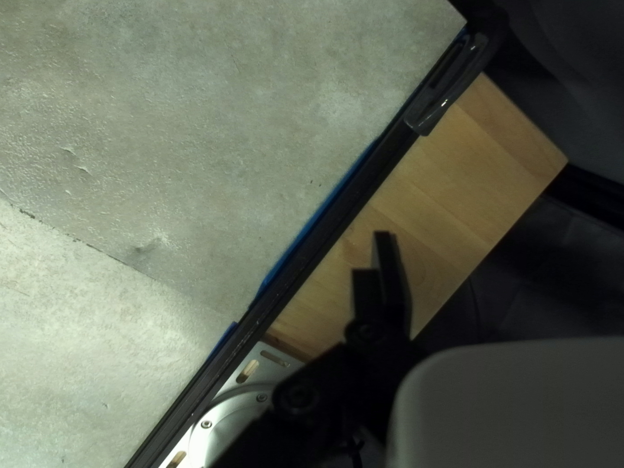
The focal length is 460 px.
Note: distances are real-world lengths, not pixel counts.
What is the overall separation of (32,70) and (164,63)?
0.273ft

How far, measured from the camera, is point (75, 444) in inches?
16.94

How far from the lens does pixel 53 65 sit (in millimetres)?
315

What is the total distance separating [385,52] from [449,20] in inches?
2.10

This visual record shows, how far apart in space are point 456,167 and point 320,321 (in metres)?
0.18

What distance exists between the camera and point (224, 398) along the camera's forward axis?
43.6 centimetres

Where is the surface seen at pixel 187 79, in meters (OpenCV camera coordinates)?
(-0.087, -0.109, 0.330)

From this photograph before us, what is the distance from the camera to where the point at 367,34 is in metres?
0.34

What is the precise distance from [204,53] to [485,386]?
1.023 ft

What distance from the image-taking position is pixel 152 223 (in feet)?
1.20

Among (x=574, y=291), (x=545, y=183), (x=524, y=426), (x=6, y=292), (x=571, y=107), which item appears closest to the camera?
(x=524, y=426)

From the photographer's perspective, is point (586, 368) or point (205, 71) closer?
point (586, 368)

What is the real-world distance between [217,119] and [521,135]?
25.3cm

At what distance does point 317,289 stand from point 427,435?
1.120 feet

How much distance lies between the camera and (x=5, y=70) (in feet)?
1.02

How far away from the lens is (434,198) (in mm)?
397

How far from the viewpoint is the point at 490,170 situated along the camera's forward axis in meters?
0.40

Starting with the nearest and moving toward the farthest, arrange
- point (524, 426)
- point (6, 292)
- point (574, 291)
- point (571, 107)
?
1. point (524, 426)
2. point (571, 107)
3. point (6, 292)
4. point (574, 291)

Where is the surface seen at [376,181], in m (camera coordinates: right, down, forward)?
(0.051, -0.041, 0.363)

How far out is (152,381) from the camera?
0.42m

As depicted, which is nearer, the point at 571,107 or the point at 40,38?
the point at 40,38

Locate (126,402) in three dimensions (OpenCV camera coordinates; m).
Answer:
(-0.165, 0.151, 0.422)

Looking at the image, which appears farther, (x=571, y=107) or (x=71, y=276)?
(x=71, y=276)
